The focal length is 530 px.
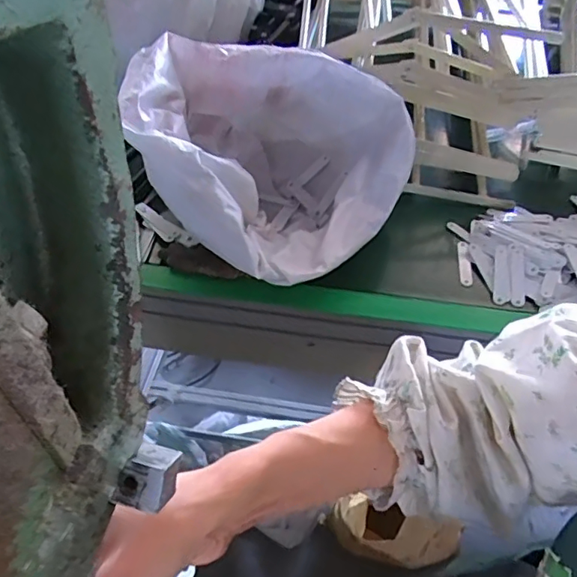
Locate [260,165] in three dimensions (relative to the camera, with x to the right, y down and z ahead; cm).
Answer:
(-4.5, -19.8, 85.3)

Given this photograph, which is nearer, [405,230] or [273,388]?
[405,230]

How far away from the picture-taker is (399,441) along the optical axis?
0.325m

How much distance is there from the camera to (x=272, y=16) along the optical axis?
1.044 metres

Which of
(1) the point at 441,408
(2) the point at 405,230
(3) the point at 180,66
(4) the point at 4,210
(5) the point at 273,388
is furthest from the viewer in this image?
(5) the point at 273,388

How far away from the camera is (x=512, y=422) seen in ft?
1.014

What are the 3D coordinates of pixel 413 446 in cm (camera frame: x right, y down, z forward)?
(7.8, 9.9, 33.0)

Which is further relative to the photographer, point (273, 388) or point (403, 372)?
point (273, 388)

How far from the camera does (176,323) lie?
2.673 ft

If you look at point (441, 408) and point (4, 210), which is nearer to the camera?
point (4, 210)

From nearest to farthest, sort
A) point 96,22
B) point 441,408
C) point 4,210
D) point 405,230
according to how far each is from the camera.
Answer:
point 96,22
point 4,210
point 441,408
point 405,230

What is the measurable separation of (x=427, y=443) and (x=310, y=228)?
52.3 centimetres

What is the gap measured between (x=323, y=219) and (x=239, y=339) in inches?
9.10

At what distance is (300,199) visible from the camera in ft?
2.858

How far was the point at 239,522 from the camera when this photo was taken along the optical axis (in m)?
0.294

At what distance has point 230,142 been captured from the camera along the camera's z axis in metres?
0.794

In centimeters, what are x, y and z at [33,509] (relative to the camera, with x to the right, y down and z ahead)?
(-6.9, 6.0, 14.3)

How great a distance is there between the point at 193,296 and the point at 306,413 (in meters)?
0.750

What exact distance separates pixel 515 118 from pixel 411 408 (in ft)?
2.362

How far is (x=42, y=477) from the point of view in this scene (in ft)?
0.476

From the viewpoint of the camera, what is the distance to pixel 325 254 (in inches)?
26.87

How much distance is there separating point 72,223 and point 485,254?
0.698 m

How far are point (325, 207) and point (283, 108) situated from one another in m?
0.162
